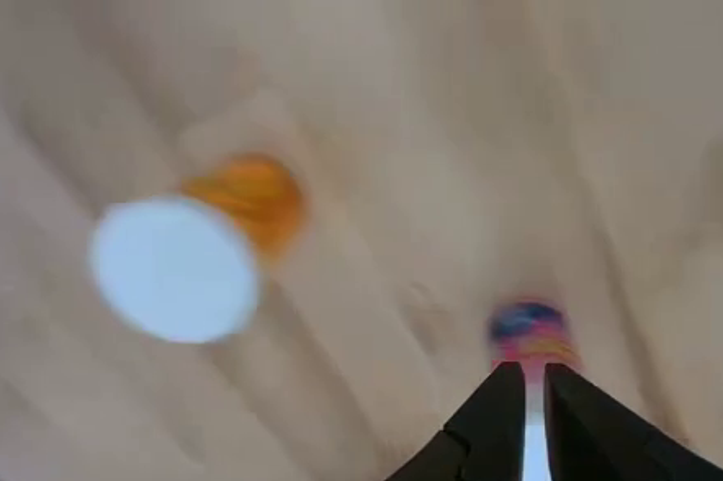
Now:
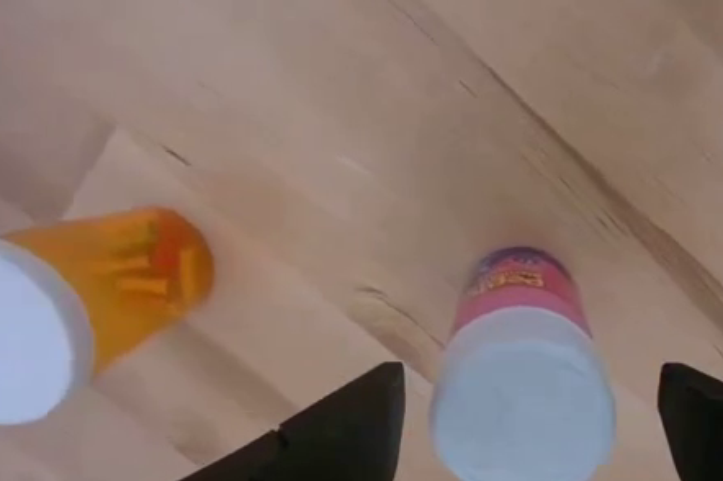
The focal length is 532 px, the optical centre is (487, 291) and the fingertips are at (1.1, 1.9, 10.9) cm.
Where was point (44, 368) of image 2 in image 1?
[222, 298]
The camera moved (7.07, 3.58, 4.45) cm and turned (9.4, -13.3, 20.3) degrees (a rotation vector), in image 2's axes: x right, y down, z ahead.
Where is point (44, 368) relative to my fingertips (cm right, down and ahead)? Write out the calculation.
In image 1: (222, 298)
Lens distortion: small
Corrected for the turn = (222, 298) rotated by (-9.4, 13.3, -20.3) degrees = (388, 447)
Disparity in x = 388 - 44 = 344 px
Pixels from centre = 388 - 487 = -99 px
Depth = (focal length · move right - pixels from centre · move ahead) / disparity = (532 · 7.07 - (-99) · 4.45) / 344 = (3761.24 - (-440.55)) / 344 = 4201.79 / 344 = 12.2 cm
Right of the camera = (x - centre x) · depth / focal length = (44 - 487) · 12.2 / 532 = -10.2 cm
Down from the camera = (y - centre y) · depth / focal length = (368 - 291) · 12.2 / 532 = 1.8 cm
From the fingertips = (right, down, depth) - fingertips = (-10.2, 1.8, 12.2) - (1.1, 1.9, 10.9) = (-11.3, -0.1, 1.3) cm
Would closing now pinch that exact spot? no
